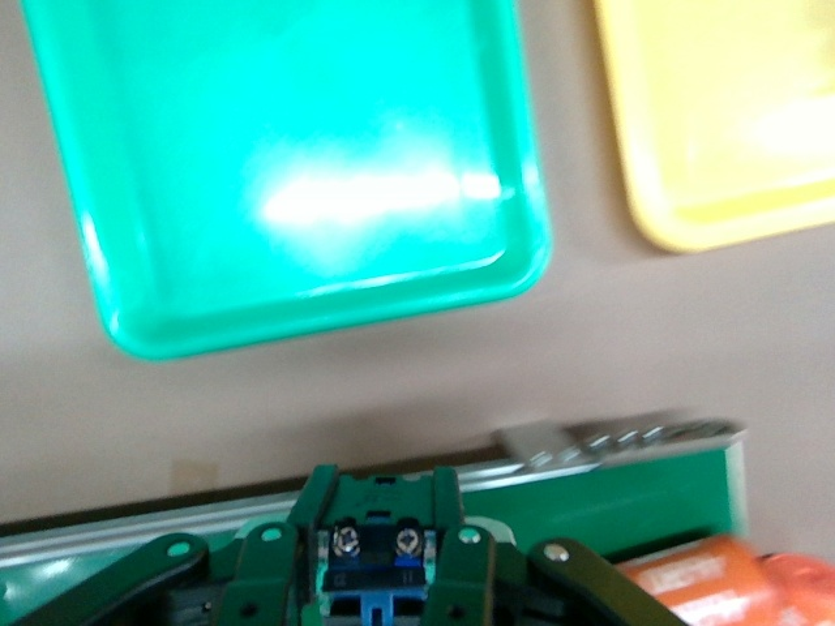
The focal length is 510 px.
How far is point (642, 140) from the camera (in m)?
0.277
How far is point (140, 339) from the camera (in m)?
0.279
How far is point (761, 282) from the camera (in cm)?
31.6
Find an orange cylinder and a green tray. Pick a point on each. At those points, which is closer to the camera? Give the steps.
Orange cylinder: pixel (711, 583), depth ≈ 25.0 cm
Green tray: pixel (291, 168), depth ≈ 29.4 cm
Compare the depths: 25.0 < 29.4
Answer: orange cylinder
